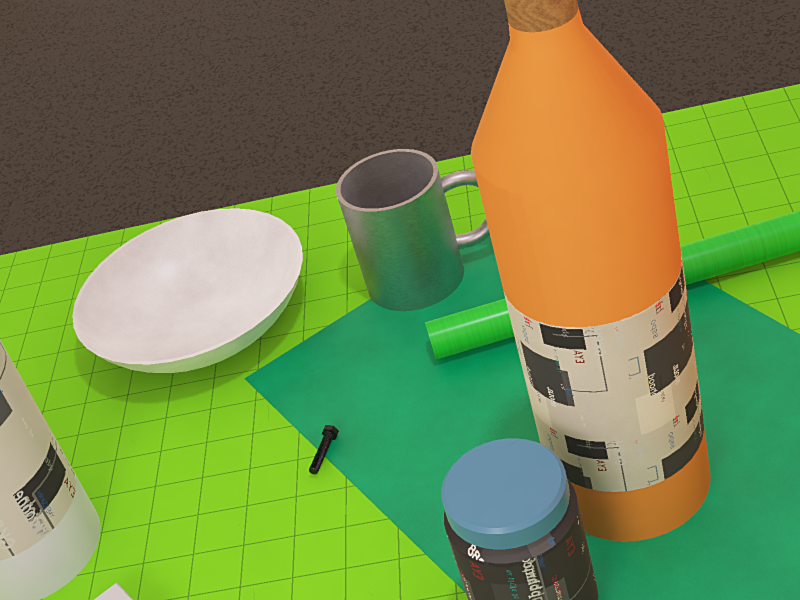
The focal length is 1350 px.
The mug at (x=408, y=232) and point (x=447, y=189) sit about 44 millimeters from each other.
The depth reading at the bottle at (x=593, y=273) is 606 millimeters.
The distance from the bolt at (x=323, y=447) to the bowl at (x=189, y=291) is 219 millimeters.
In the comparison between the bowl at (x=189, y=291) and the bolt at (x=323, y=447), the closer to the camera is the bolt.
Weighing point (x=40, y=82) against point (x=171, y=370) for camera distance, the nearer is point (x=171, y=370).
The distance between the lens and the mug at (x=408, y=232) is 874 millimeters.
